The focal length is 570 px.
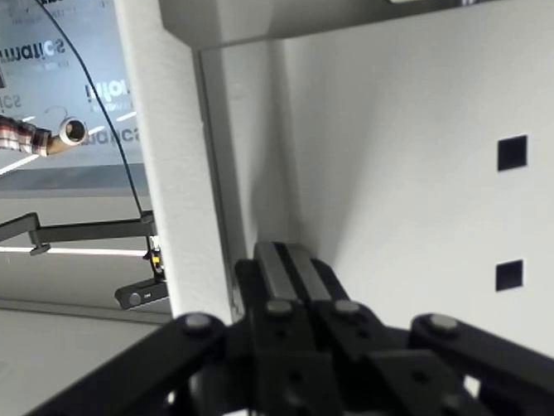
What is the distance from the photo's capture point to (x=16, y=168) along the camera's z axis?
3981 millimetres

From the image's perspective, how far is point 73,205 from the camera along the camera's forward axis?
3.791m

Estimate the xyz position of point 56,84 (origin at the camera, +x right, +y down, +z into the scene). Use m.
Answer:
(-1.433, -0.815, 3.519)

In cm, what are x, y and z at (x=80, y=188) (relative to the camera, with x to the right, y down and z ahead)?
(-137.2, -13.8, 380.8)

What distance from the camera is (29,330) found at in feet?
11.554

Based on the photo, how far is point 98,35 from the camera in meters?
3.331

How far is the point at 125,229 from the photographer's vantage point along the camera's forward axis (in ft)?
2.989

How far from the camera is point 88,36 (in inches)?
132.22

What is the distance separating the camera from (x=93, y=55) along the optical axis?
3.411 metres

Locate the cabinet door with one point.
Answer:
(416,203)

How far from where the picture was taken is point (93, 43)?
11.044 ft

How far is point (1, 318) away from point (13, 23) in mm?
2003
